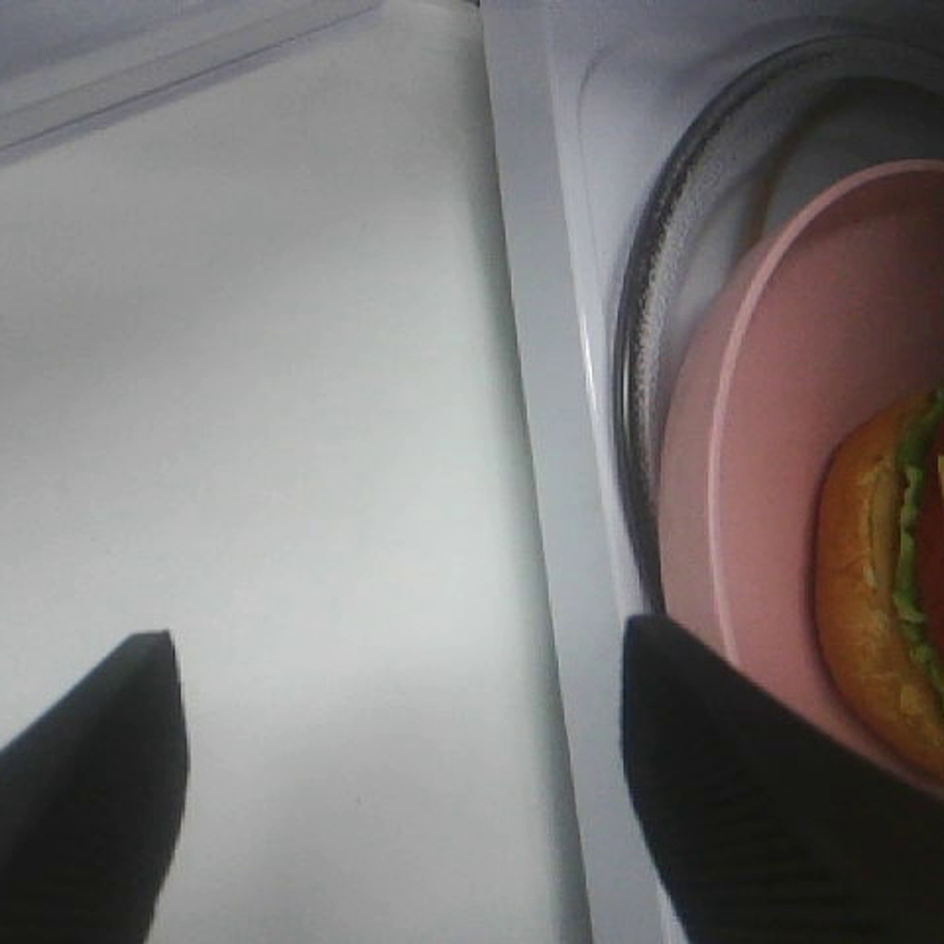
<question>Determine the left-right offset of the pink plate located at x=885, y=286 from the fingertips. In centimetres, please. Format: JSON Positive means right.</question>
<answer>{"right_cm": 15.6}</answer>
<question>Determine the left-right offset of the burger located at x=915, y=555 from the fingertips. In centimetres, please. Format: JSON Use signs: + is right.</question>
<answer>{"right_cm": 13.5}</answer>
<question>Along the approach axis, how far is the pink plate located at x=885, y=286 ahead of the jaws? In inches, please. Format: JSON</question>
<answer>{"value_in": 7.7}</answer>
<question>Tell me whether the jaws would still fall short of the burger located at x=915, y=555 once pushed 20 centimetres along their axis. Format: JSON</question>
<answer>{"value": false}</answer>
